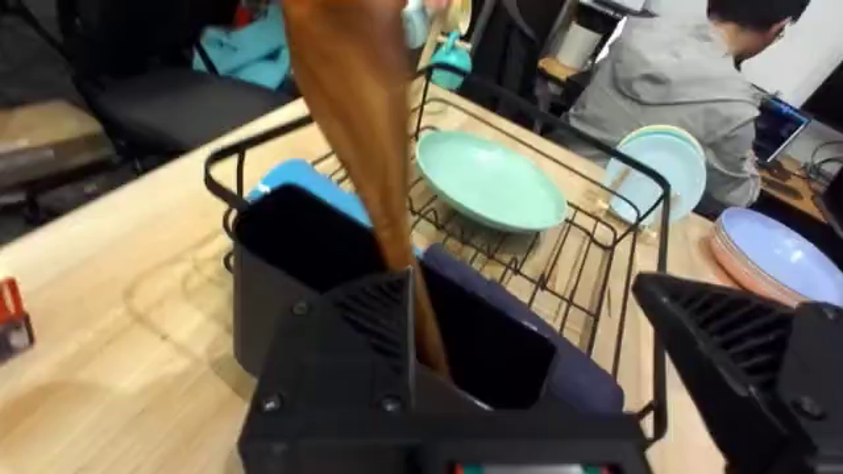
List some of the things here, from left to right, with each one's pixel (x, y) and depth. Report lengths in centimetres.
1. cardboard box: [45, 140], 145.6 cm
2. black office chair: [129, 59], 119.3 cm
3. teal cloth: [257, 53], 182.2 cm
4. black utensil holder: [291, 248], 25.9 cm
5. blue plastic object: [299, 173], 31.5 cm
6. blue plastic object: [448, 53], 64.0 cm
7. mint green plate: [493, 184], 55.2 cm
8. dark blue cloth: [573, 378], 27.6 cm
9. black wire dish rack: [577, 274], 49.8 cm
10. light blue plate: [675, 158], 60.2 cm
11. light blue plate: [773, 248], 67.2 cm
12. laptop: [779, 123], 161.0 cm

